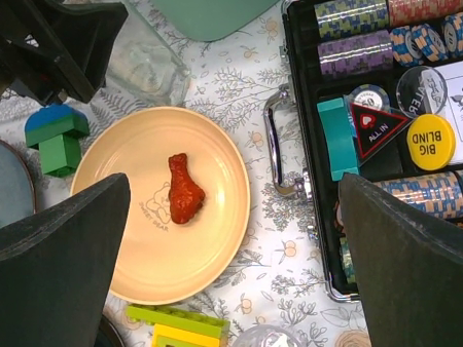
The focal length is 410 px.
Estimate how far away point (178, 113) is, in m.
0.431
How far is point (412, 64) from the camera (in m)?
0.379
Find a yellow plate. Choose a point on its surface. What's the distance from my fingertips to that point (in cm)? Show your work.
Where the fingertips would meet: pixel (233, 183), depth ≈ 14.9 cm
Yellow plate: pixel (169, 261), depth ≈ 41.1 cm
Ahead = object depth - fingertip depth = 41.1 - 14.9 = 26.2 cm
Right of the fingertips ≈ -6.8 cm
Down from the fingertips ≈ 11.3 cm
Total distance = √(ahead² + right² + down²) = √(26.2² + (-6.8)² + 11.3²) = 29.3 cm
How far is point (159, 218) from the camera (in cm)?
42.6
